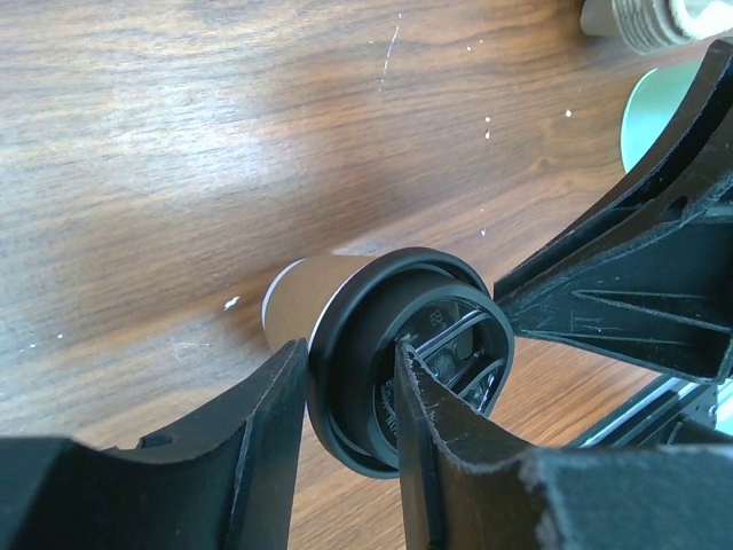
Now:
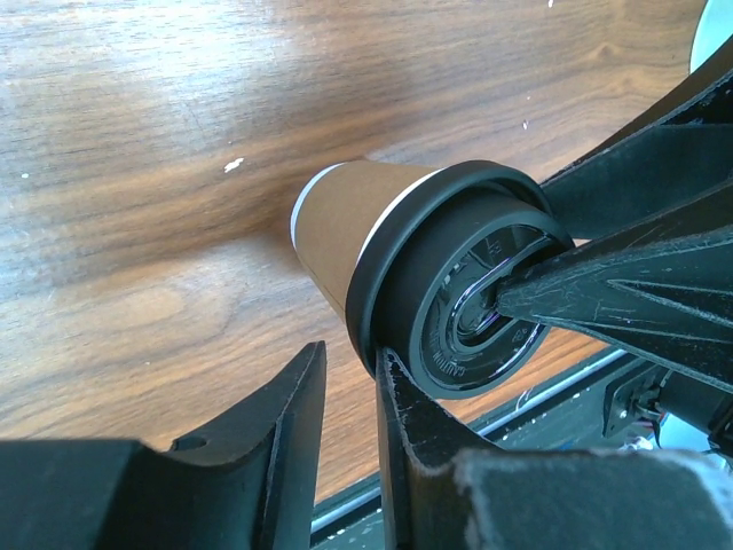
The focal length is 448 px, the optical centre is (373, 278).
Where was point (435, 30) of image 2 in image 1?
[392, 171]
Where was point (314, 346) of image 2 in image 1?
on the gripper
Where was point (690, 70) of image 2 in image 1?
[624, 164]
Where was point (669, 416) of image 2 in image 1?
hidden
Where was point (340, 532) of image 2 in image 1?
out of view
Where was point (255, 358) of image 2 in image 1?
hidden
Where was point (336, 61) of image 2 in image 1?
[311, 208]
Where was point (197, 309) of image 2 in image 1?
hidden
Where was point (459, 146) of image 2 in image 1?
hidden
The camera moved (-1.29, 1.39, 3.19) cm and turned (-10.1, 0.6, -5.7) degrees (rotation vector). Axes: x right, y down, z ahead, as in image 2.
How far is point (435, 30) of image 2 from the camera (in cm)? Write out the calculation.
Same point in image 1: (392, 171)
Lens distortion: small
With the camera's turn undone = (392, 171) rotated by (10.1, -0.6, 5.7) degrees = (404, 86)
Parallax in y = 86 - 30 = 56 px
Pixels from centre = 86 - 278 = -192 px
Depth = (focal length * move down - pixels from centre * move ahead) / parallax = (448 * 1.39 - (-192) * 3.19) / 56 = (622.72 - (-612.48)) / 56 = 1235.2 / 56 = 22.1 cm
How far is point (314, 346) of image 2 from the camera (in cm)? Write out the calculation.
Same point in image 1: it moves with the camera, so can't triangulate
Estimated depth ≈ 13.8 cm
